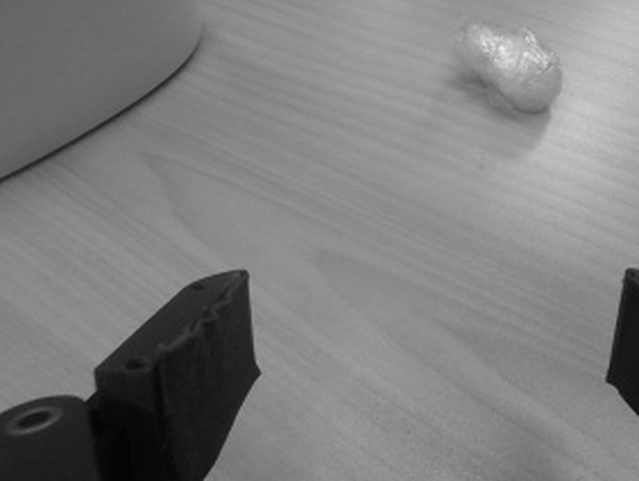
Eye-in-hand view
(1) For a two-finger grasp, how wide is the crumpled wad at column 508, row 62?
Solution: 2.9 centimeters
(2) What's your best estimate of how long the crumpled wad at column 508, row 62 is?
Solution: 5.0 centimeters
